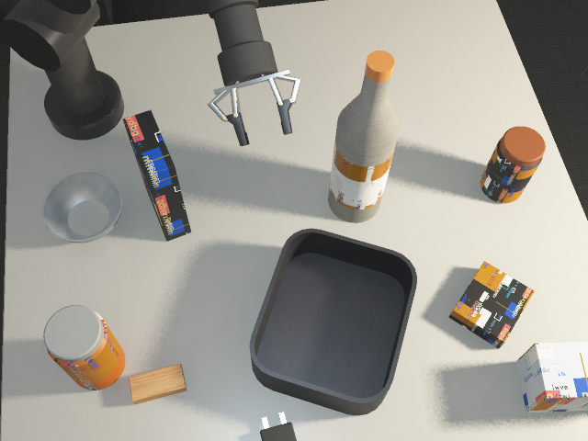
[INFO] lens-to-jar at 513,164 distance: 36 inches
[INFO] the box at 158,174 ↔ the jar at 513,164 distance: 18 inches
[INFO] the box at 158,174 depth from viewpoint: 33 inches
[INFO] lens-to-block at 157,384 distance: 34 inches
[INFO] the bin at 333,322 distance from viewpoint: 36 inches
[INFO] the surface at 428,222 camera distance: 39 inches
